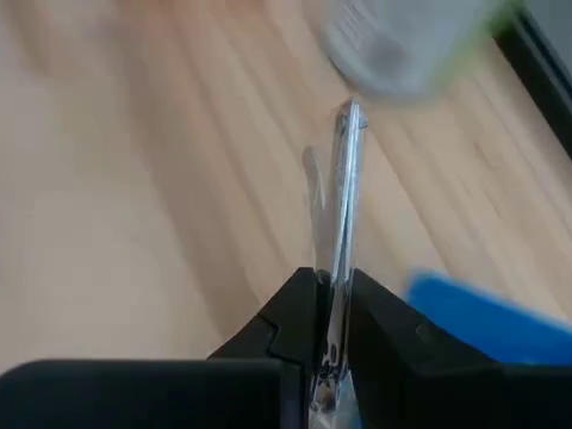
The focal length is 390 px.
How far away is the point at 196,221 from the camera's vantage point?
0.233 metres

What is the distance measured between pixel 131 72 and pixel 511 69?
27.7 centimetres

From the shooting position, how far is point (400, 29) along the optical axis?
0.673 feet

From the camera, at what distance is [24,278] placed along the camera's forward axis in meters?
0.214

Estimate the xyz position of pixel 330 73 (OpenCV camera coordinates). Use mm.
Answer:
(32, -99, 270)

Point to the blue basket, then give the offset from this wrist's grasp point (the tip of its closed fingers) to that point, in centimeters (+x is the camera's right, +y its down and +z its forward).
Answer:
(511, 322), offset (10.2, 3.6, 8.4)

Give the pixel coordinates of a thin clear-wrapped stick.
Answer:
(344, 196)

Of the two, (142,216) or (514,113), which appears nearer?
(142,216)

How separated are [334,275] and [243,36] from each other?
0.229 metres

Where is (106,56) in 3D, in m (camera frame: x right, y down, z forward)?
(-0.116, -0.103, 0.254)

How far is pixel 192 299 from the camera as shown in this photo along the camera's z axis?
0.222 meters

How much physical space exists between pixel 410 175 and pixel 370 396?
0.659 feet

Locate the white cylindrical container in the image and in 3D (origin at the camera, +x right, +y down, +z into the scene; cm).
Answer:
(398, 43), at (6.4, -9.6, 21.5)

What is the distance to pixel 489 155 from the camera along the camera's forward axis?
0.881ft

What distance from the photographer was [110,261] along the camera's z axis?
222 millimetres

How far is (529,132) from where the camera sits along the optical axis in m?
0.277

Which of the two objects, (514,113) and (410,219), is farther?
(514,113)

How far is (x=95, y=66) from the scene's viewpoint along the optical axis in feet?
0.824

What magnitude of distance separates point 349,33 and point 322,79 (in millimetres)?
40
